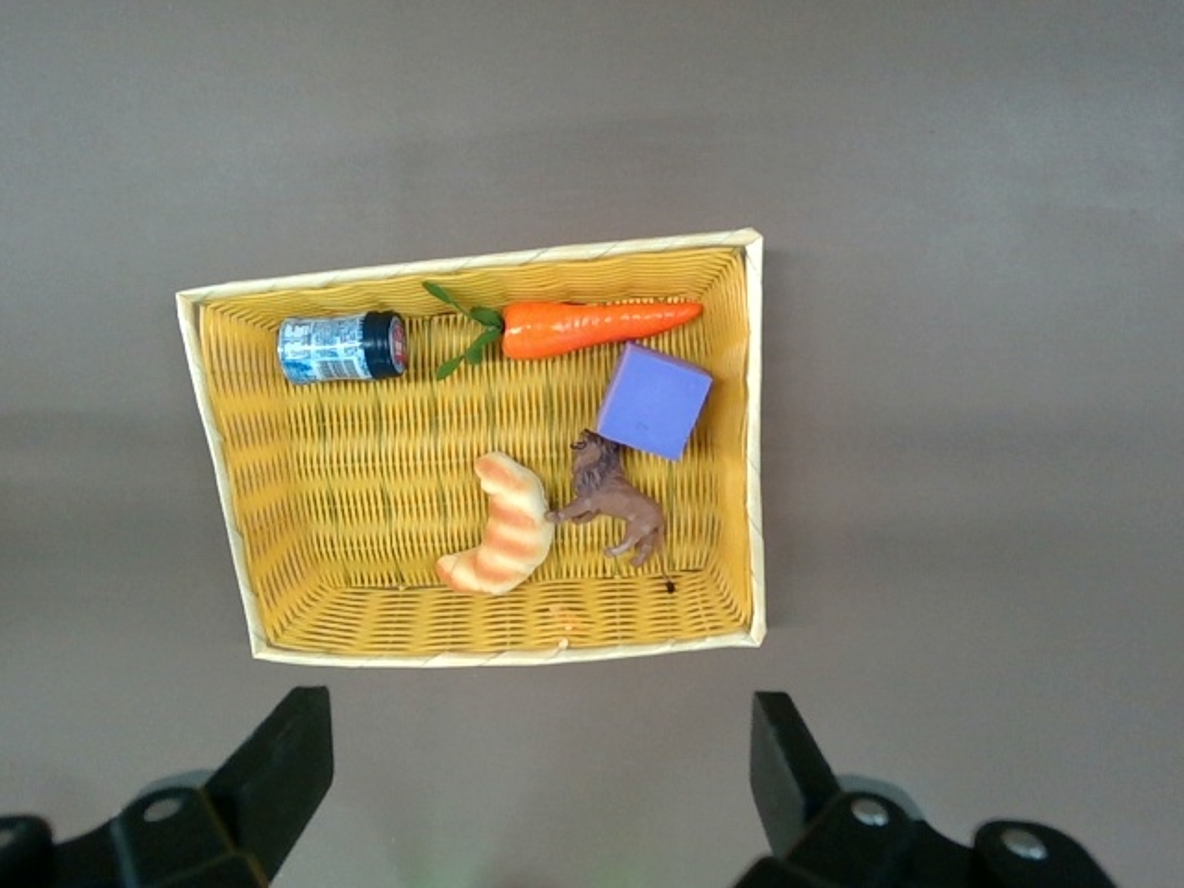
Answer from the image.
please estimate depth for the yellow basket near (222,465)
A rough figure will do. around 51 cm
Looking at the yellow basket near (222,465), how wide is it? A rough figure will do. around 38 cm
